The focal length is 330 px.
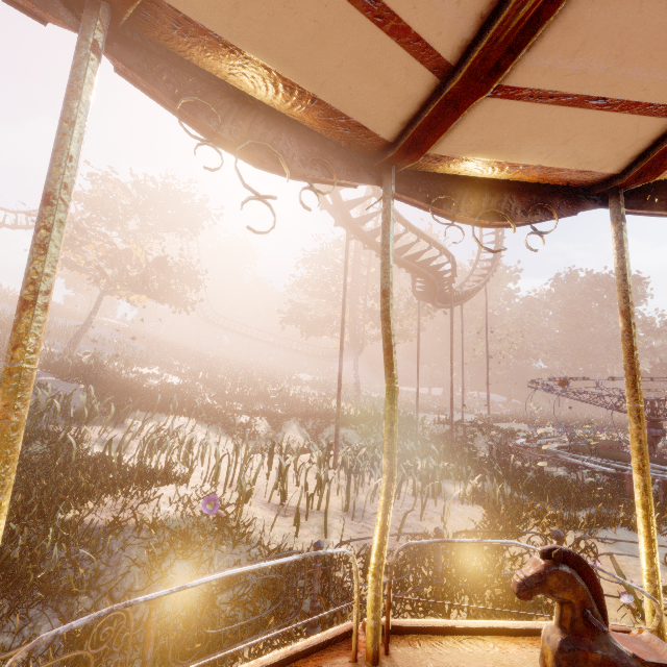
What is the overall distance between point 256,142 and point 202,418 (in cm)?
1724

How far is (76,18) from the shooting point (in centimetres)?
171

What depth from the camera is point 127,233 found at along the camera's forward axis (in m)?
25.5

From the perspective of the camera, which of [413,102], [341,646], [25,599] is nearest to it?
[413,102]

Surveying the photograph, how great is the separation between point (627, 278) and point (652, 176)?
29.4 inches

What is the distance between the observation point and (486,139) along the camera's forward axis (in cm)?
227

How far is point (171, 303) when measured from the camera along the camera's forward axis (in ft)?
84.2

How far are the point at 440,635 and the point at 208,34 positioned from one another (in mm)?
3966

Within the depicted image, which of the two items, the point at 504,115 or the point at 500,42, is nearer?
the point at 500,42

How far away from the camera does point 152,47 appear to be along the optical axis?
1907 millimetres

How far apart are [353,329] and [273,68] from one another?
31492mm

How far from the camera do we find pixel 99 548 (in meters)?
5.21

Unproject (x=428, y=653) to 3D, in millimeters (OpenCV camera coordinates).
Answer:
(619, 2081, 2166)

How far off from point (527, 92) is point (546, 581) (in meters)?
2.53

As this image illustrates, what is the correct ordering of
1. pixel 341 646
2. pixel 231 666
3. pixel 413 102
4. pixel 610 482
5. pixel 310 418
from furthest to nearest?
1. pixel 310 418
2. pixel 610 482
3. pixel 231 666
4. pixel 341 646
5. pixel 413 102

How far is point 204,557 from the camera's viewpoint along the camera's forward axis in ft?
18.3

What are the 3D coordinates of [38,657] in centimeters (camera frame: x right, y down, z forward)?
(-329, 360, 371)

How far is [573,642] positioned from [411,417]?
2457cm

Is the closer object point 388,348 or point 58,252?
point 58,252

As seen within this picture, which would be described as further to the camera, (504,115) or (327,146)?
(327,146)

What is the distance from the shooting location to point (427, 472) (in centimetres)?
1299

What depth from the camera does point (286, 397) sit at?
91.9 ft

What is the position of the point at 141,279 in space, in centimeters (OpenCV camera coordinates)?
(-1345, -375, 2333)
